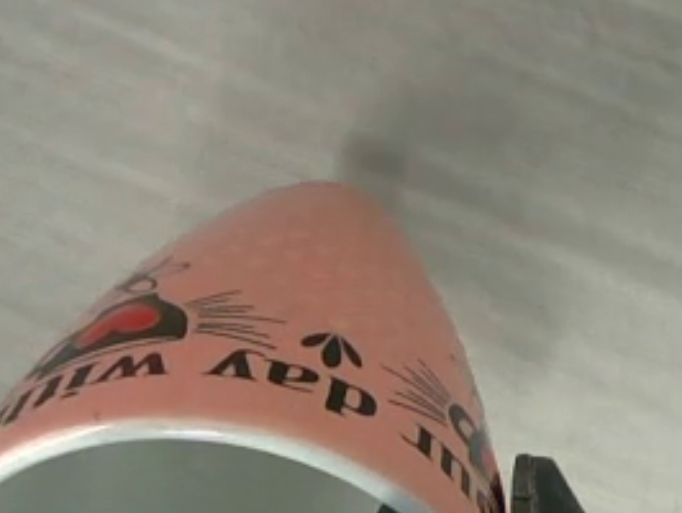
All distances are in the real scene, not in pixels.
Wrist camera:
how far between the spot at <626, 296> and the spot at <449, 303>
About 4.0cm apart.

Find which of the spot at <278, 398> and the spot at <526, 129> lies farther from the camera.
The farther one is the spot at <526, 129>.

i need the depth for the spot at <449, 303>
Close to 22.6cm.

Any idea how far the spot at <278, 398> is from the spot at <526, 129>?
About 12.4cm.

I want to know how far the spot at <475, 270> is from the spot at <524, 103>.
Straight line: 3.8cm.

please estimate depth for the spot at <626, 296>
Estimated at 21.5cm.

